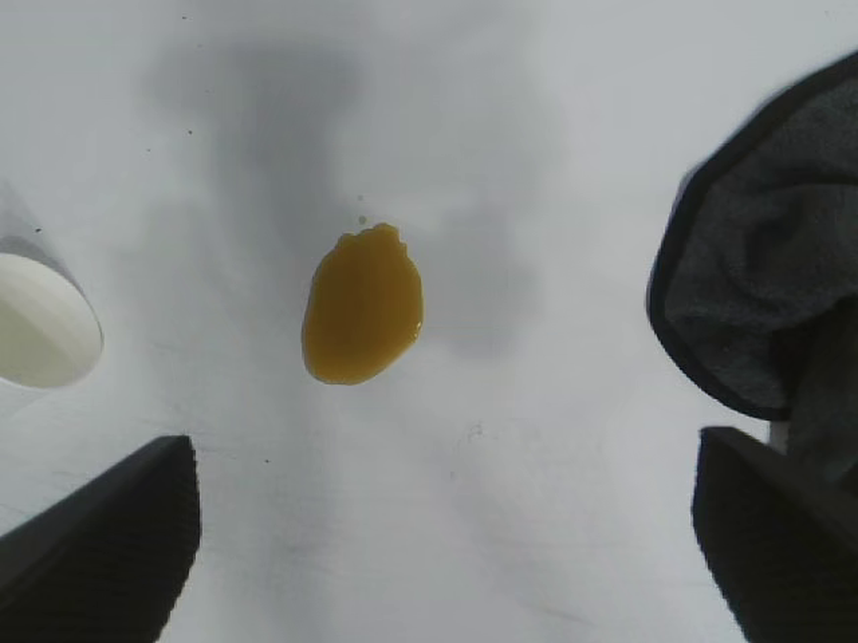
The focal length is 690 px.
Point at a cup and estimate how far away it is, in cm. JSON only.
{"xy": [42, 322], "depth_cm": 35.1}
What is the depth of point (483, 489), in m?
0.299
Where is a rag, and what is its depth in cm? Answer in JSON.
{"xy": [770, 280], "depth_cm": 24.1}
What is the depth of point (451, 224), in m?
0.300
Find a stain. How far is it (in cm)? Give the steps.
Position in the image: (361, 304)
Opposite edges: (362, 231), (362, 382)
Span in the image = 382 - 231 = 151 px
Real span ≈ 6.8 cm
Distance = focal length · real span / span in the image = 690 · 6.8 / 151 = 31.1 cm
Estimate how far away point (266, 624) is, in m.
0.326
